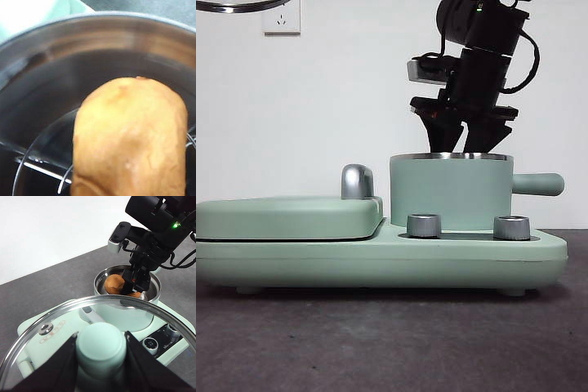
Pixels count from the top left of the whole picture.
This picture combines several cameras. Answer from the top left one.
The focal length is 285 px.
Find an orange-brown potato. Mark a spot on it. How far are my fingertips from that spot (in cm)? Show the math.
Where the fingertips would meet: pixel (128, 194), depth ≈ 12.3 cm
Orange-brown potato: pixel (129, 139), depth ≈ 10.5 cm
Ahead = object depth − fingertip depth = 10.5 − 12.3 = -1.8 cm
Right of the fingertips ≈ 0.0 cm
Down from the fingertips ≈ -2.5 cm
Total distance = √(ahead² + right² + down²) = √((-1.8)² + 0.0² + (-2.5)²) = 3.1 cm
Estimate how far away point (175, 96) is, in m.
0.116
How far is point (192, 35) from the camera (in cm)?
11.1
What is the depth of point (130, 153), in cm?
10.4
